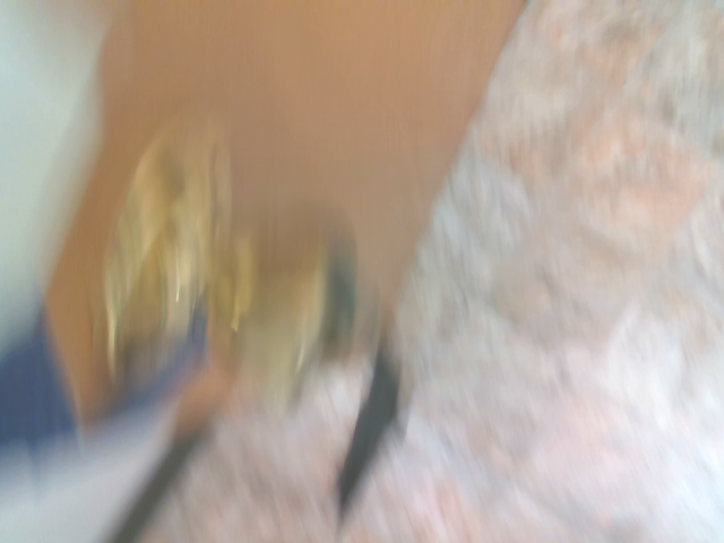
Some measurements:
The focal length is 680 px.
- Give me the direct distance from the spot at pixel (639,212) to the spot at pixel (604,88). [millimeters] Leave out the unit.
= 201
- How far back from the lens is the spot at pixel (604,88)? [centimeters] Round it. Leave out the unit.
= 108
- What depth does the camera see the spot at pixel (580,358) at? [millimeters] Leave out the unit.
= 1056
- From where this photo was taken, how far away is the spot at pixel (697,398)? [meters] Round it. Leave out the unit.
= 1.04
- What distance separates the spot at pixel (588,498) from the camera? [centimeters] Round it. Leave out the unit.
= 104
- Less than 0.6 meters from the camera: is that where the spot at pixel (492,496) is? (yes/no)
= no
